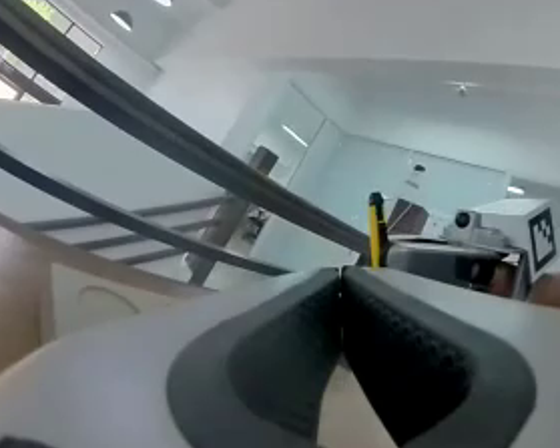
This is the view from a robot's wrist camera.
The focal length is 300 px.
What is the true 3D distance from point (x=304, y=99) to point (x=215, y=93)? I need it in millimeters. Around 1262 mm.
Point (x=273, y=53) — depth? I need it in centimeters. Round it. Around 296 cm.
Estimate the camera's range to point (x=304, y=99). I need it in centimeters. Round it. Around 400 cm.
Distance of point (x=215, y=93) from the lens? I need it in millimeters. Around 3998 mm.
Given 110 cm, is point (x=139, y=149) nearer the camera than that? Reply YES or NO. NO.
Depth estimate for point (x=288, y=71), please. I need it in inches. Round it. Around 124 in.
